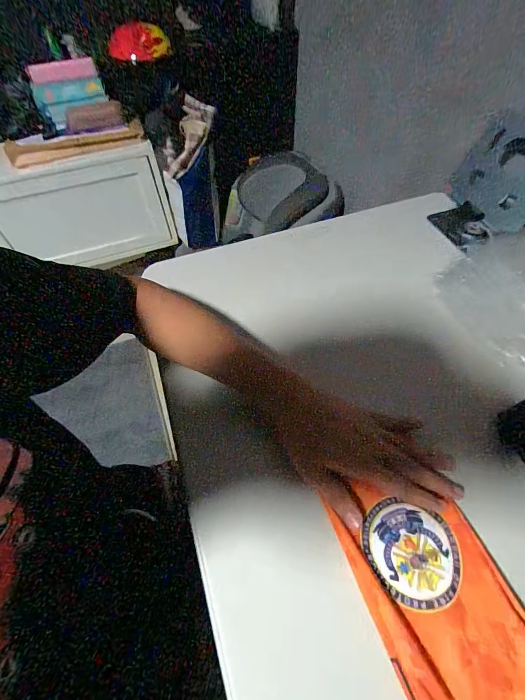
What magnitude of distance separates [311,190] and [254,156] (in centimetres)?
20.7

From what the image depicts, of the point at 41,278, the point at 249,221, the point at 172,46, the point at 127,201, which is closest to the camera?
the point at 41,278

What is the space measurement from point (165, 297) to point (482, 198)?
0.53 m

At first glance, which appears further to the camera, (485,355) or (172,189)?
(172,189)

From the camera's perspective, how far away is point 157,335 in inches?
15.81

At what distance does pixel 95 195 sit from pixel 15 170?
207 mm

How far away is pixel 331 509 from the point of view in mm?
323

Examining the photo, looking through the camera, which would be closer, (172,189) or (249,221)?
(172,189)

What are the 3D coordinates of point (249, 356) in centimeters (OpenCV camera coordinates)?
(-1.6, 0.8, 41.4)

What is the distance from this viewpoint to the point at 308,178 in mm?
1052

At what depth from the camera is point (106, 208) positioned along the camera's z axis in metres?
1.10

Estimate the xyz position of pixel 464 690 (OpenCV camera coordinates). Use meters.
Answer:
(0.151, 0.254, 0.250)

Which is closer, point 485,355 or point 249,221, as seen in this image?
point 485,355

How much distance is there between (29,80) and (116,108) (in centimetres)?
24.0

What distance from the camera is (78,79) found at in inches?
38.52

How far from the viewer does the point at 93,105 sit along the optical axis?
1001 millimetres

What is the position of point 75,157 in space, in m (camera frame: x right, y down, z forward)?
(-0.550, -0.565, 0.985)

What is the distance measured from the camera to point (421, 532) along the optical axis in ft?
1.02

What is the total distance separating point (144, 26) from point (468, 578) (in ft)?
4.32

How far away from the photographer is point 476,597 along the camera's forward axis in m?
0.28

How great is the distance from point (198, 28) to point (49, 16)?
1.524 ft

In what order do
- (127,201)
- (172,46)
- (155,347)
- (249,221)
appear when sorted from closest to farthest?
(155,347), (172,46), (127,201), (249,221)

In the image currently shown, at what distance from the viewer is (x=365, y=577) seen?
29.3 cm
